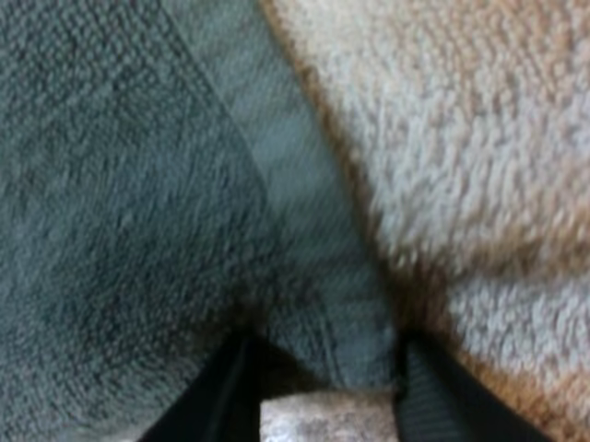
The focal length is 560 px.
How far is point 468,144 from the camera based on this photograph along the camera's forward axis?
10.1 cm

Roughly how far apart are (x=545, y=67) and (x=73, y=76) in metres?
0.09

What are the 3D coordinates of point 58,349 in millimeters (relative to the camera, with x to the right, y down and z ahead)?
(-62, 31, 145)

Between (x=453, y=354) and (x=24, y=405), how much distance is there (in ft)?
0.38

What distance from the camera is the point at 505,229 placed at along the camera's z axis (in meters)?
0.10

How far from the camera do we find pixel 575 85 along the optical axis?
3.66 inches

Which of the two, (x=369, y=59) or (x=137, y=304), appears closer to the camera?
(x=369, y=59)

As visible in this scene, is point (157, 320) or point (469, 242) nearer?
point (469, 242)

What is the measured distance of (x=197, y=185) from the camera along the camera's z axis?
0.12m

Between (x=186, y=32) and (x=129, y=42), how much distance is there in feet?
0.04

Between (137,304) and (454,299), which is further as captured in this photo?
(137,304)

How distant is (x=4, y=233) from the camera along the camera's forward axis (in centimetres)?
13.6

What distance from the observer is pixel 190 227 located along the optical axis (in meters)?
0.12

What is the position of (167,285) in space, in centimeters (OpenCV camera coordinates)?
(-3.2, 1.3, 13.2)

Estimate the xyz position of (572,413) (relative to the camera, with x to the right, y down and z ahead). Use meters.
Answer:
(0.056, 0.038, 0.116)

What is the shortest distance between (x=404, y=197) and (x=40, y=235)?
0.280 ft

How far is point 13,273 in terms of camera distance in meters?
0.14

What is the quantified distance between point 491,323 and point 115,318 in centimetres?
8.7

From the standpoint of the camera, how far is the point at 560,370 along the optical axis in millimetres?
113

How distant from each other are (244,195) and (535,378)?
0.07 meters

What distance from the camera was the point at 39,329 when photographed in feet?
0.47
